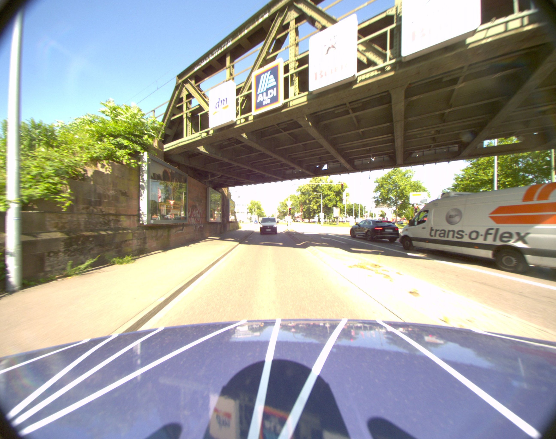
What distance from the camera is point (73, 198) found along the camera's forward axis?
198 inches

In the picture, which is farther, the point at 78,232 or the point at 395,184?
the point at 395,184

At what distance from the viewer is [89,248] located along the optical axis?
212 inches

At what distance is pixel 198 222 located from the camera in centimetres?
1413

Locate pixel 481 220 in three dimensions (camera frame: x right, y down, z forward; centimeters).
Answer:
(693, -3, 669)

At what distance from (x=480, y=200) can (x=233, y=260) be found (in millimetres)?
9351

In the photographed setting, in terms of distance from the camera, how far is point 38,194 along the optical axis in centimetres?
452

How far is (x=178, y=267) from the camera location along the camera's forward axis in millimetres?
6402

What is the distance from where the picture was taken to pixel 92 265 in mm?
5484

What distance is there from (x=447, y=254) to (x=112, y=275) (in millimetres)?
11687

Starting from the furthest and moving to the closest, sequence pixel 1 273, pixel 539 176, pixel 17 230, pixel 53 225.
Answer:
pixel 539 176 → pixel 53 225 → pixel 17 230 → pixel 1 273

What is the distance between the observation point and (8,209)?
3561 millimetres

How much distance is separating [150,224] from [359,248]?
34.0 ft

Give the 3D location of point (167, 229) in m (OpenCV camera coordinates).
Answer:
(-5.51, 0.36, 9.64)

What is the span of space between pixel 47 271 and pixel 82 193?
2087 millimetres

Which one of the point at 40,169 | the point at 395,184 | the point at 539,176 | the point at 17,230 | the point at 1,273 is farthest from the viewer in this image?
the point at 395,184

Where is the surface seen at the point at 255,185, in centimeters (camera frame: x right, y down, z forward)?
(-226, -355, 1902)

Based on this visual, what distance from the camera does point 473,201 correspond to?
23.2 ft

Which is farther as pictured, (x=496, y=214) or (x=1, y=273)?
(x=496, y=214)

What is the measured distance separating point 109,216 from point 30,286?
2.64 metres

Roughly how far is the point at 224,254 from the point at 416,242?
9.22 meters

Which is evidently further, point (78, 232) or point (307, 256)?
point (307, 256)

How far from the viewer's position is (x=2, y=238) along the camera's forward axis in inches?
139
